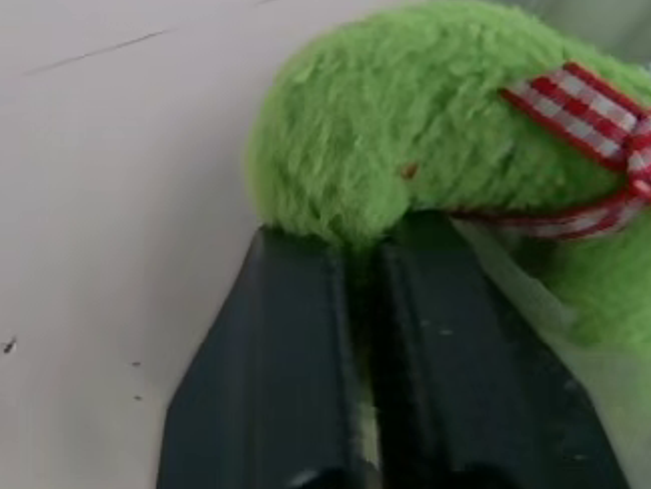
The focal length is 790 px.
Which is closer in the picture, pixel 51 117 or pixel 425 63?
pixel 425 63

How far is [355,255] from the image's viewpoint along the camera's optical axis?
8.5 centimetres

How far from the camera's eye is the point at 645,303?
0.090 m

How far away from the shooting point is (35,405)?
164 millimetres

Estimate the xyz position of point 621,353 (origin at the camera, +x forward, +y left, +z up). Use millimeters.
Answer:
(91, -33, -12)

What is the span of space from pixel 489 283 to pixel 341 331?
0.057 feet

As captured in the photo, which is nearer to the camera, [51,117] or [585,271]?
[585,271]

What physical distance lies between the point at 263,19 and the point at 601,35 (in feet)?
0.619

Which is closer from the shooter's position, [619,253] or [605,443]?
[605,443]

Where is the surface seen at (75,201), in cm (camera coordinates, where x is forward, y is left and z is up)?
(20.2, 6.5, 1.1)

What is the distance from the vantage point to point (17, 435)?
159 mm

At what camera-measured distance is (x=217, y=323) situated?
0.076m

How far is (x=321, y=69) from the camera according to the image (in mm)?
85

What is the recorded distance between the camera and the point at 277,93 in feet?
0.286

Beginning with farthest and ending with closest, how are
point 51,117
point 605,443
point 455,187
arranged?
point 51,117 → point 455,187 → point 605,443

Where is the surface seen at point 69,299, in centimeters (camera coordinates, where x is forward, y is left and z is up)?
(18.2, 6.0, -1.3)

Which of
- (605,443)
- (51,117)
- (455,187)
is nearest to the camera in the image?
(605,443)

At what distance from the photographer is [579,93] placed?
8.4cm

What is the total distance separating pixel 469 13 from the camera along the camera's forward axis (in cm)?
8.7

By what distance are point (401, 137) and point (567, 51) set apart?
2.1 cm

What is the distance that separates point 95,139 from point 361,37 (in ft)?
0.492
